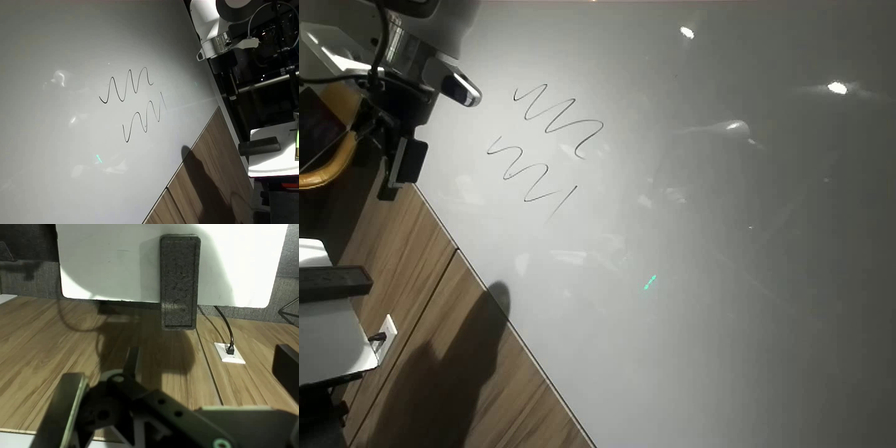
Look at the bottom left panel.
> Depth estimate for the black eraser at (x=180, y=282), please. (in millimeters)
329
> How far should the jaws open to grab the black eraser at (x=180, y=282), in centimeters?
5
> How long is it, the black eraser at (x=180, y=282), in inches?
5
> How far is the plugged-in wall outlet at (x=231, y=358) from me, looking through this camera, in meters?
0.91
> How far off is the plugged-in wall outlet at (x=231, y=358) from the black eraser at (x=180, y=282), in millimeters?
645
